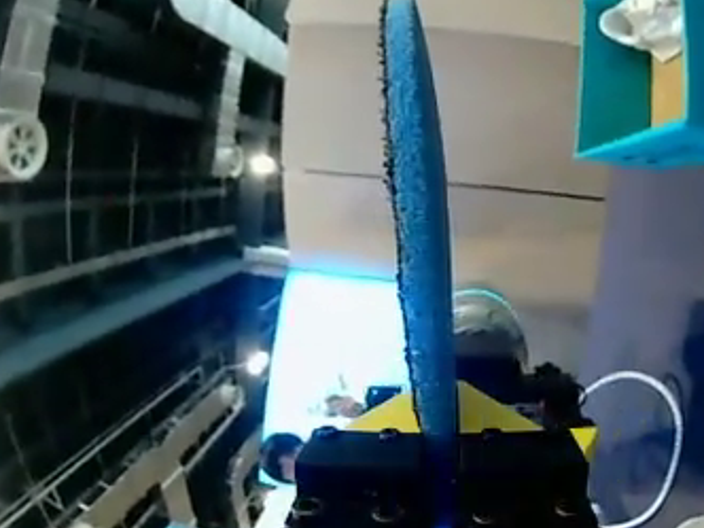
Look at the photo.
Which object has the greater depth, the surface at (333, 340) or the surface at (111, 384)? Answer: As for the surface at (333, 340) and the surface at (111, 384), the farther away is the surface at (111, 384).
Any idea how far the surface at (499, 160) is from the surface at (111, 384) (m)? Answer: The vector from the surface at (499, 160) to the surface at (111, 384) has a length of 4.70 m.
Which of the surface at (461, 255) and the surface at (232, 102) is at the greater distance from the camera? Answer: Looking at the surface at (461, 255) and the surface at (232, 102), the one further back is the surface at (232, 102).
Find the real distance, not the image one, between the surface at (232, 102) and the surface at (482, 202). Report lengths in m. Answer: In the real scene, the surface at (232, 102) and the surface at (482, 202) are separated by 4.34 m, point to point.
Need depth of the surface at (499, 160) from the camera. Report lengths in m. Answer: The surface at (499, 160) lies at roughly 1.81 m from the camera.
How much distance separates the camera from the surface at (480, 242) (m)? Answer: The depth of the surface at (480, 242) is 1.99 m.
